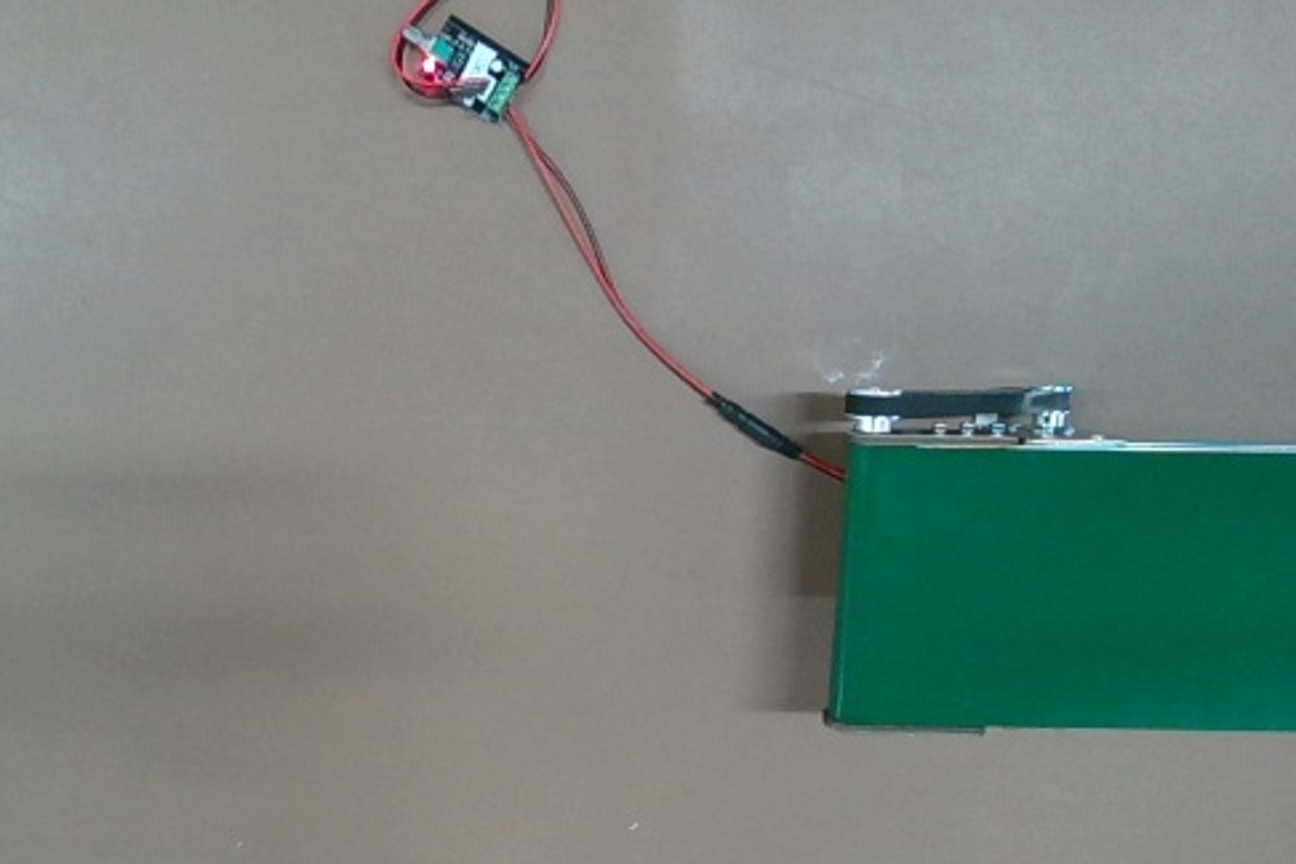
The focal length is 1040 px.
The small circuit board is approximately 0.033m in width.
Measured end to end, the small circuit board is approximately 0.050m.
